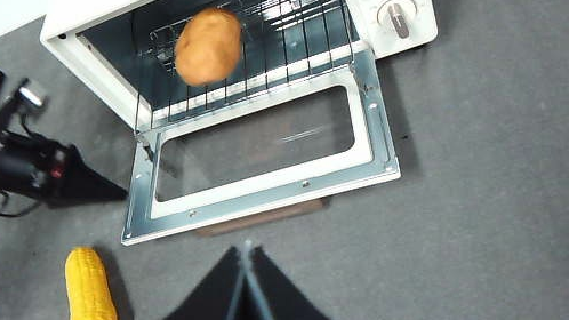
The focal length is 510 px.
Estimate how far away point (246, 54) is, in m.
0.59
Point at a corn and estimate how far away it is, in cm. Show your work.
Position in the image: (94, 319)
Endpoints: (68, 303), (110, 300)
Apparent size = sqrt((110 - 68)^2 + (303 - 300)^2) = 42 px
Actual size ≈ 4.2 cm
Depth = focal length * actual size / apparent size = 510 * 4.2 / 42 = 51.0 cm
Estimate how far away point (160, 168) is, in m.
0.63
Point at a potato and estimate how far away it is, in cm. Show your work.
Position in the image: (208, 45)
Endpoints: (207, 8), (207, 82)
Apparent size = 82 - 8 = 74 px
Actual size ≈ 7.6 cm
Depth = focal length * actual size / apparent size = 510 * 7.6 / 74 = 52.4 cm
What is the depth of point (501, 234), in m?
0.43
